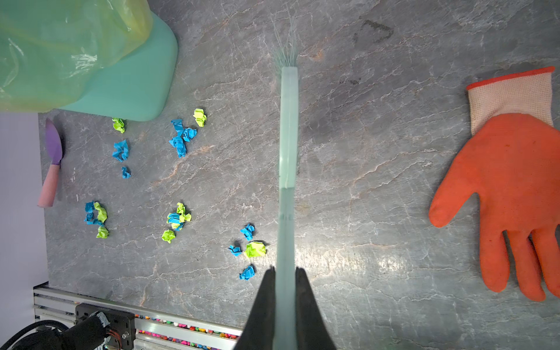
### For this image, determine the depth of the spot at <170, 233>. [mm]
About 380 millimetres

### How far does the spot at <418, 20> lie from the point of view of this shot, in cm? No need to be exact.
About 25 centimetres

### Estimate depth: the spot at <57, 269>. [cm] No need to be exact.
About 53 centimetres

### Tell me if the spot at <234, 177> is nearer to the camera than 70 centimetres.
Yes

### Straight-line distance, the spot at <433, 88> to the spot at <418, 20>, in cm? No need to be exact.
About 8 centimetres

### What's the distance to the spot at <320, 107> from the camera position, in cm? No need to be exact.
About 29 centimetres

